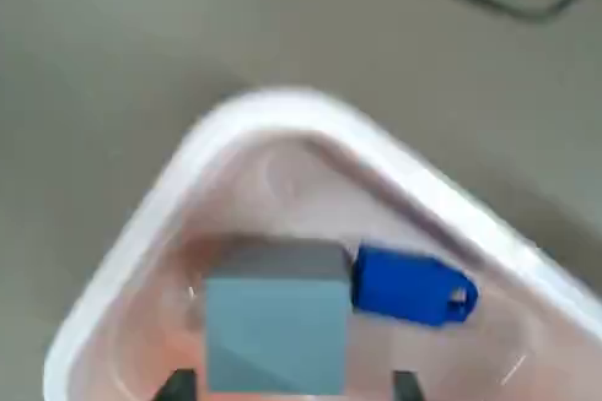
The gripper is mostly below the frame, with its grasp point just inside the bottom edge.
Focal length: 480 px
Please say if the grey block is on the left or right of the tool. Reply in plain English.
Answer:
With respect to the fingers, the grey block is located on the left.
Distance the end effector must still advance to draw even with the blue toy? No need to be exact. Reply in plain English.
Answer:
Moving straight along its axis, the tool tip reaches the level of the blue toy after 187 millimetres.
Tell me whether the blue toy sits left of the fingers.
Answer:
Nope
